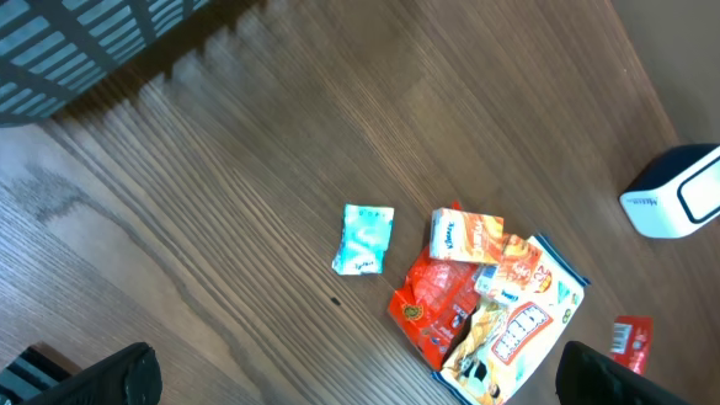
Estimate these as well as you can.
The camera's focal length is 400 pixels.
If the grey basket near (44, 44) is the target, which direction of camera turn would worsen the aim, left or right?
A. left
B. right
=> B. right
Of the left or right border of the picture, which does the grey basket near (44, 44) sit away from?
A. right
B. left
=> A. right
